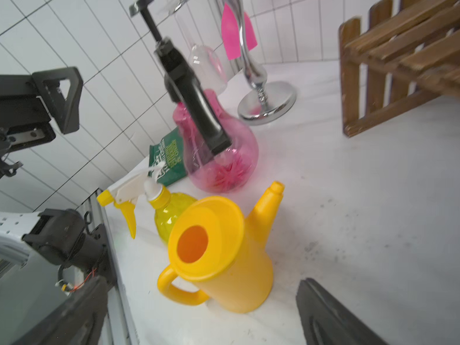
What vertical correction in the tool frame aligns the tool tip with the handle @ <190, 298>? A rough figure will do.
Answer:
Down: 162 millimetres
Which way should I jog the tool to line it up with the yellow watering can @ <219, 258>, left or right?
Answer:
Right
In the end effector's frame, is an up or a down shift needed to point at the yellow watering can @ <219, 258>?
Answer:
Down
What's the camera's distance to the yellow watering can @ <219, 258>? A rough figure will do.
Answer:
193 millimetres
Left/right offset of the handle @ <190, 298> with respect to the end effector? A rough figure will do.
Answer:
Left: 18 millimetres
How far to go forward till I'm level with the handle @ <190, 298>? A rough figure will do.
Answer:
102 millimetres
